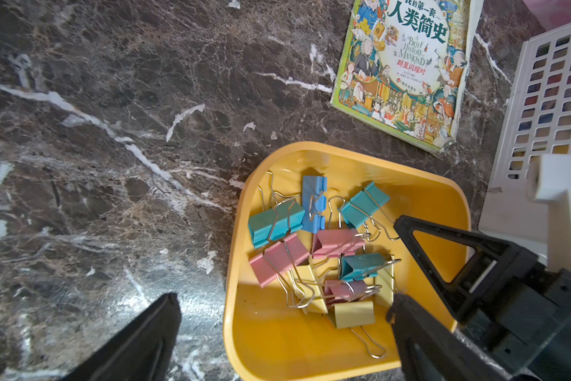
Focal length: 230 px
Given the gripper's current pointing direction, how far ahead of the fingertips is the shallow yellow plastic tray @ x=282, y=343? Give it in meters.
0.046 meters
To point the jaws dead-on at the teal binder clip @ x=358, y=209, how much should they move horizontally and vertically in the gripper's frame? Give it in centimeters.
Right by 7.7 centimeters and down by 4.6 centimeters
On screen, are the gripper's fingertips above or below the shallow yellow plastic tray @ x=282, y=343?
Above
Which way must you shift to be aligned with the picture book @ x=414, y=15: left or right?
Right
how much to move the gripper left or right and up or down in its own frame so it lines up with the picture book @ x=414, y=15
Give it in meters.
Right by 0.162 meters and up by 0.129 meters
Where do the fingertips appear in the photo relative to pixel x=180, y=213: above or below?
Below
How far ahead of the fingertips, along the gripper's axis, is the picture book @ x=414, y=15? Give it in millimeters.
272 millimeters
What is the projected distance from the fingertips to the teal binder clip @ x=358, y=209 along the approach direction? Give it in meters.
0.134 meters
